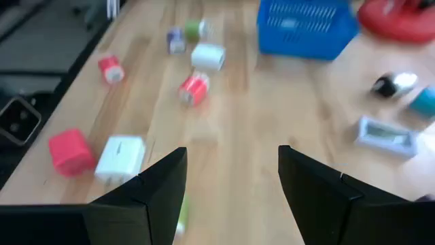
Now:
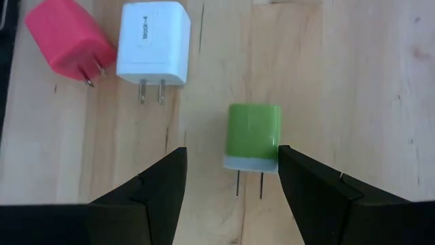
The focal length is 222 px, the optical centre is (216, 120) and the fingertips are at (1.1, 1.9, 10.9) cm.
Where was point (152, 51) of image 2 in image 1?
[120, 160]
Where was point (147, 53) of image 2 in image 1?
[117, 161]
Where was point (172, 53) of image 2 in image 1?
[131, 162]
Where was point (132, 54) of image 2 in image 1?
[108, 161]
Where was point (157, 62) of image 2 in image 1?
[121, 166]
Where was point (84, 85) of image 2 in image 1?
[67, 180]
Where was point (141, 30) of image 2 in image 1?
[116, 149]
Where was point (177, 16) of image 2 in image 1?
[138, 144]
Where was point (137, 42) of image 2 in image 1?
[113, 155]
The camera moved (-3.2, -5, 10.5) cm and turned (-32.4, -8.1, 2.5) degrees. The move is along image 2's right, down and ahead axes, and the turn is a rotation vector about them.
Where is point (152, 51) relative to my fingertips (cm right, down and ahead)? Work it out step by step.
In image 1: (120, 160)
Lens distortion: small, but the shift is too small to rely on once the turn is undone
Estimated depth: about 13.6 cm
Right of the camera = (x - centre x) * depth / focal length = (152 - 216) * 13.6 / 222 = -3.9 cm
Down from the camera = (y - centre y) * depth / focal length = (51 - 120) * 13.6 / 222 = -4.2 cm
From the fingertips = (right, down, depth) - fingertips = (-3.9, -4.2, 13.6) - (1.1, 1.9, 10.9) = (-5.0, -6.1, 2.7) cm
Would closing now pinch that exact spot? no
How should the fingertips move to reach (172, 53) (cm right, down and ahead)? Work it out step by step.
In image 1: (131, 162)
Lens distortion: small
Without the rotation = (131, 162) rotated by (32.4, 8.1, -2.5) degrees = (162, 36)
Disparity in y = 36 - 53 = -17 px
Pixels from centre = 36 - 120 = -84 px
Depth = (focal length * move down - pixels from centre * move ahead) / disparity = (222 * (-5) - (-84) * 10.5) / (-17) = (-1110 - (-882)) / (-17) = -228 / (-17) = 13.4 cm
Right of the camera = (x - centre x) * depth / focal length = (172 - 216) * 13.4 / 222 = -2.7 cm
Down from the camera = (y - centre y) * depth / focal length = (53 - 120) * 13.4 / 222 = -4.0 cm
From the fingertips = (right, down, depth) - fingertips = (-2.7, -4.0, 13.4) - (1.1, 1.9, 10.9) = (-3.8, -5.9, 2.5) cm
Would closing now pinch that exact spot? no
